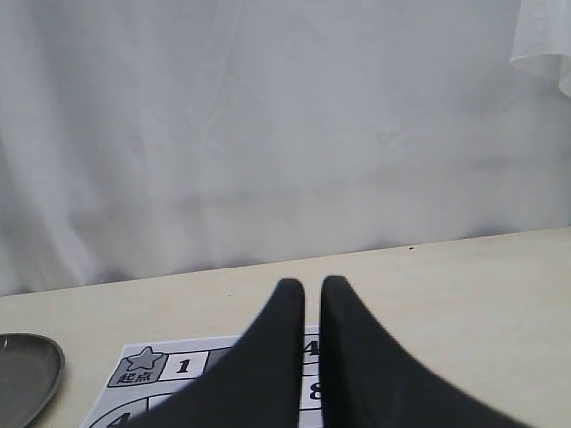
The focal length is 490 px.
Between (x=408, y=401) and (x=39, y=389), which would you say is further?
(x=39, y=389)

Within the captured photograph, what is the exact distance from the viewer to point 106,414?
47.8cm

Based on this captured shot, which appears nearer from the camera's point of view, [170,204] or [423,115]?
[423,115]

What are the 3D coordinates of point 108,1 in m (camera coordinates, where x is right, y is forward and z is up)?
(-0.231, 0.642, 0.278)

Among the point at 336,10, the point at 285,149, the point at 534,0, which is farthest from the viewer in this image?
the point at 285,149

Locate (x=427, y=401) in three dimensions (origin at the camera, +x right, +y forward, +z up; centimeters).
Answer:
(1.9, 6.5, -2.5)

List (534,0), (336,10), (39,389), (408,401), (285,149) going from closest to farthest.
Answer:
(408,401) < (39,389) < (534,0) < (336,10) < (285,149)

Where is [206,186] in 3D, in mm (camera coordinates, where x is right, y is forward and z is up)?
(-116, 724, 40)

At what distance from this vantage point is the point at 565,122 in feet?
2.235

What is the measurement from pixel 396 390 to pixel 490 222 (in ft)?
2.380

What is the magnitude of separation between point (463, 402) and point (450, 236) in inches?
28.04

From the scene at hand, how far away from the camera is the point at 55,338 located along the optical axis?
0.630 m

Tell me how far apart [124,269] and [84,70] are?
0.985ft

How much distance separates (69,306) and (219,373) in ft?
2.331

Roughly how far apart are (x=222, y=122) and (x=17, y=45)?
0.940 ft

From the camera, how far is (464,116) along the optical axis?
68.2 centimetres

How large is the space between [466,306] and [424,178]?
218 millimetres

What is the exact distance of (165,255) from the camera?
761 mm

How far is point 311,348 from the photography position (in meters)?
0.525

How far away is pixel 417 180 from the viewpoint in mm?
714

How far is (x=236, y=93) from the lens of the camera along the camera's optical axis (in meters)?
0.678

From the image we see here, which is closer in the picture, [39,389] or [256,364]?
[256,364]

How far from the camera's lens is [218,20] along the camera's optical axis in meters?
0.648
